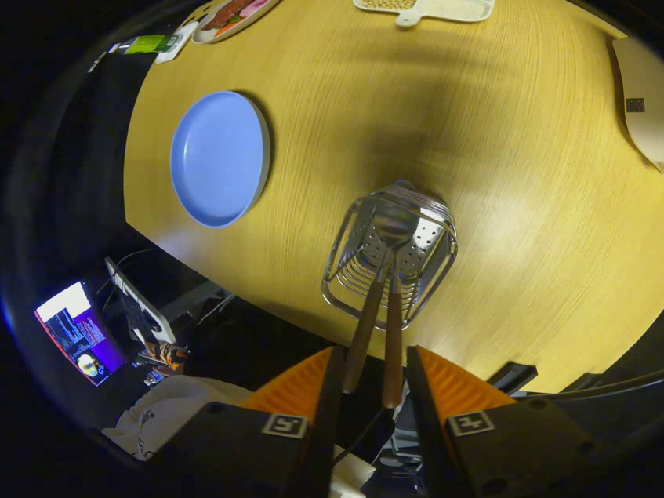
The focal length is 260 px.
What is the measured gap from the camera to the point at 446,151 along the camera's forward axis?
7.89 inches

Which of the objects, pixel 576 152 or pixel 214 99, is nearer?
pixel 576 152

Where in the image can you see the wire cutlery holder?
(390, 254)

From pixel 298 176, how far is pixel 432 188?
0.147 meters

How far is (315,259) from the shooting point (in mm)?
313

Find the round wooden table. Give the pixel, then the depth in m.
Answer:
[535,195], 0.175 m

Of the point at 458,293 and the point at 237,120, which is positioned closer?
the point at 458,293

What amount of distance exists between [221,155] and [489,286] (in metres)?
0.381

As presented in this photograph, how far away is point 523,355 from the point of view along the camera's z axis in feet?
0.778

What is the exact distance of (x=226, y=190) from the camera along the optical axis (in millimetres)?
328

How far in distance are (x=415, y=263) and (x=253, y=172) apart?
224mm

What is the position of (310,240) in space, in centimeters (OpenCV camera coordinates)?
(-2.6, -1.2, 30.5)

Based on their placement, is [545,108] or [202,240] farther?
[202,240]

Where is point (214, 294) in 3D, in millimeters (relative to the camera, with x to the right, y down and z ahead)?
(-727, 307, 1434)

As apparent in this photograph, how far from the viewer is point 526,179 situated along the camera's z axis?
17.4 cm

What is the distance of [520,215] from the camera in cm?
18.9

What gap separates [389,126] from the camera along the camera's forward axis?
21.4 cm

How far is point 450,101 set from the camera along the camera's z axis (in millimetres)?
179

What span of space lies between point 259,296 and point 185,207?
0.666 ft
